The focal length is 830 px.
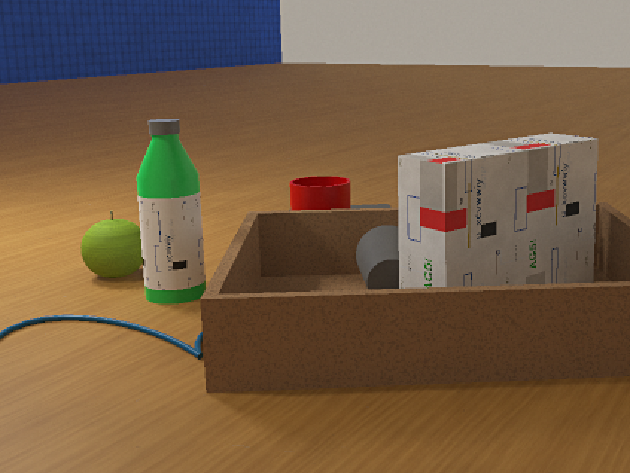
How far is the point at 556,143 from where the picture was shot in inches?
30.87

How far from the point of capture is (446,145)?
6.225 ft

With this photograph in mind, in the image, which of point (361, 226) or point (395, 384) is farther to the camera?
point (361, 226)

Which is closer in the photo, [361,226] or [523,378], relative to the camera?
[523,378]

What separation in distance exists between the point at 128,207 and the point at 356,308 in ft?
2.546

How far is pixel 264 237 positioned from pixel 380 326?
0.311 meters

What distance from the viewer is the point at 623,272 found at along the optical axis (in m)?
0.821

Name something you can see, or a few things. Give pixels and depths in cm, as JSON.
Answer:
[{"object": "bottle", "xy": [170, 219], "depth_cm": 84.2}, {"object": "box", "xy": [498, 213], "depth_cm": 74.1}]

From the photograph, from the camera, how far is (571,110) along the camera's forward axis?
2560 millimetres

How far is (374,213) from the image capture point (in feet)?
2.982

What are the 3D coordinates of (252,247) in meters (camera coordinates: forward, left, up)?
(0.862, 0.063, -0.011)

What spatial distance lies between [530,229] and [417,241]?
0.389 ft

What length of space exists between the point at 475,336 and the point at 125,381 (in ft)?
0.913

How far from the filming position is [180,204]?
33.17 inches

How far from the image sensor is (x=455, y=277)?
722 mm

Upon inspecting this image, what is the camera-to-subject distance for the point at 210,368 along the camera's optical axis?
64.9cm

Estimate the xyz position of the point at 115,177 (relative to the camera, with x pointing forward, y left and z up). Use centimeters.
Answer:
(159.9, 37.0, 11.1)
